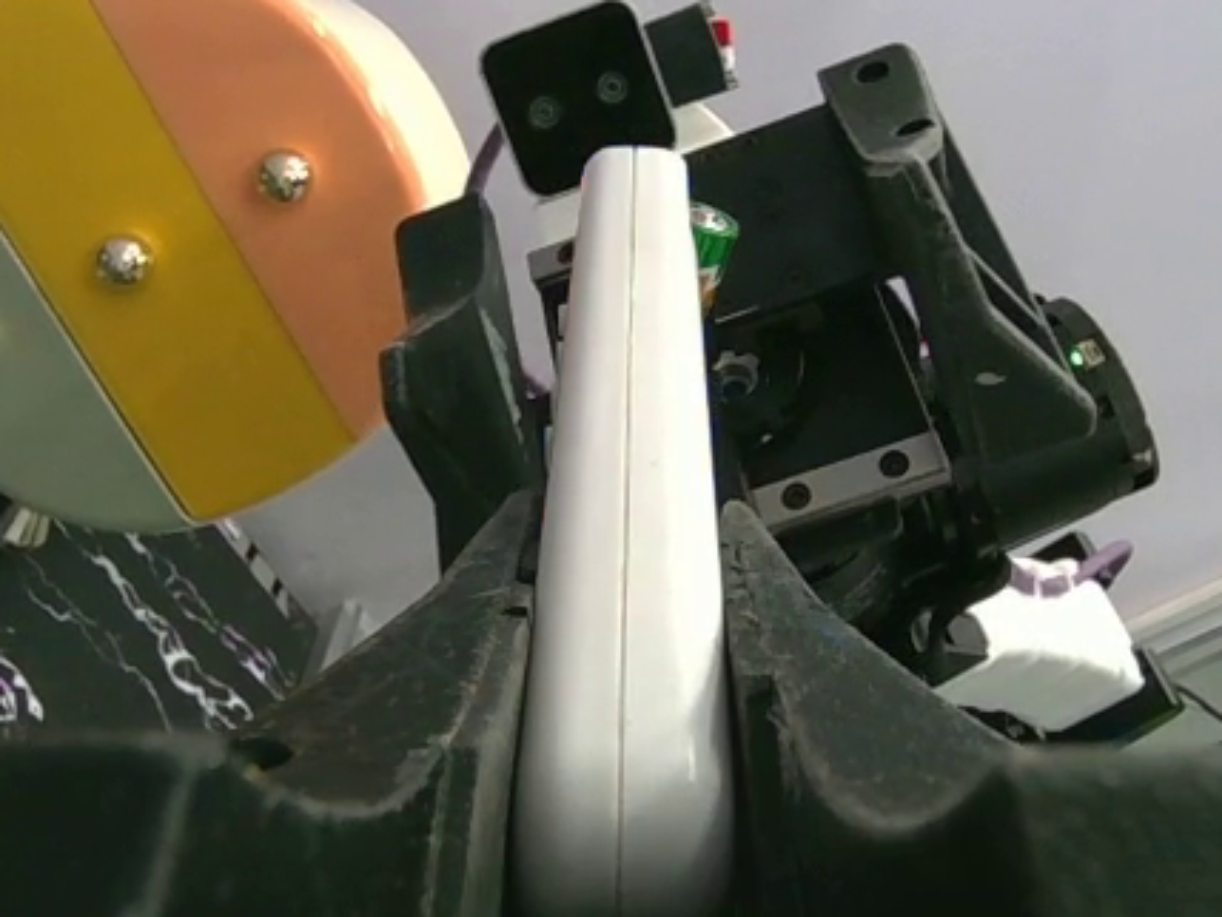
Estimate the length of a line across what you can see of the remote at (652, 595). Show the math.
Real span ≈ 1.6 cm
Edges: (536, 595), (722, 595)
Span in the image = 722 − 536 = 186 px
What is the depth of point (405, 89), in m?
0.548
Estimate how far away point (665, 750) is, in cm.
8.9
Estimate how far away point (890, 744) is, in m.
0.079
